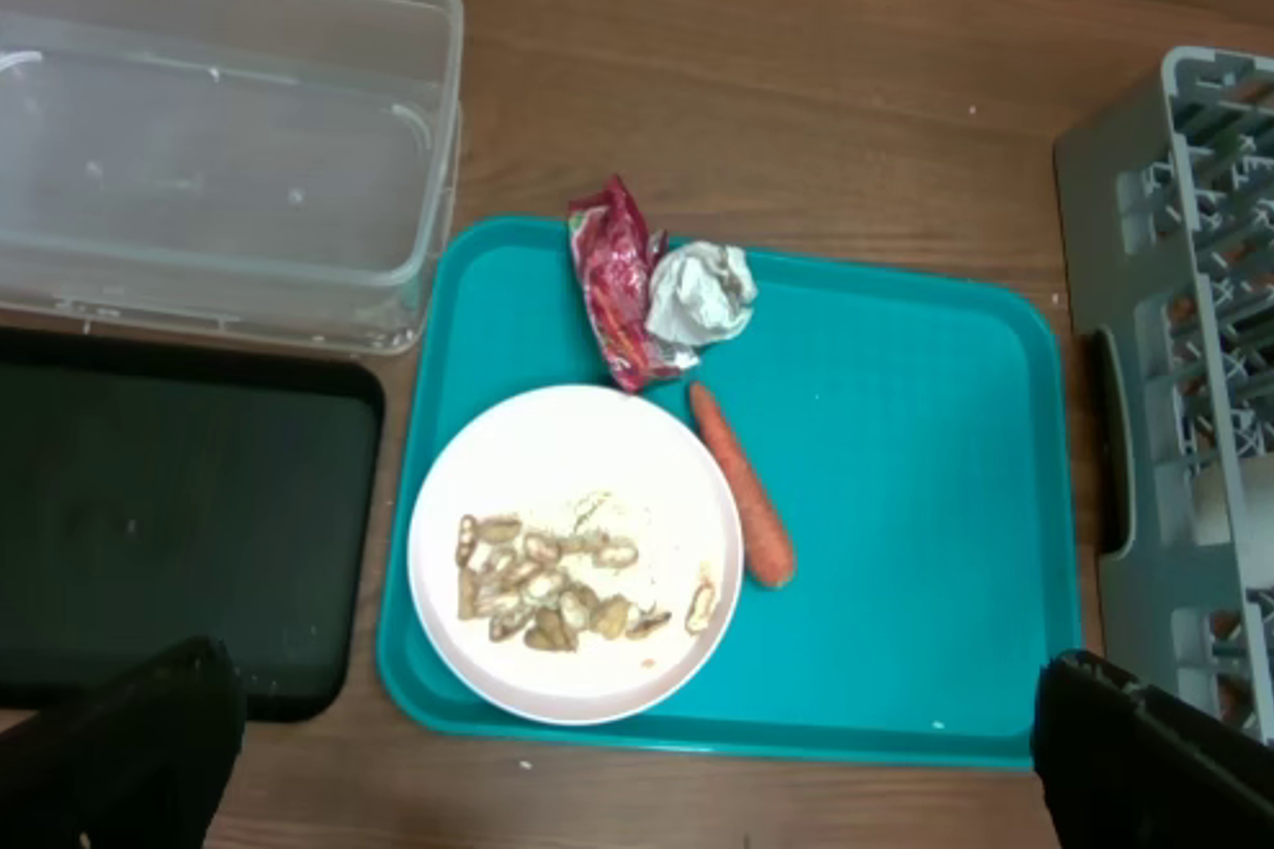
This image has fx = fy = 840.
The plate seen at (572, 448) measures 0.186 m across.
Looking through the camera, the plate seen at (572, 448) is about 0.492 m away.
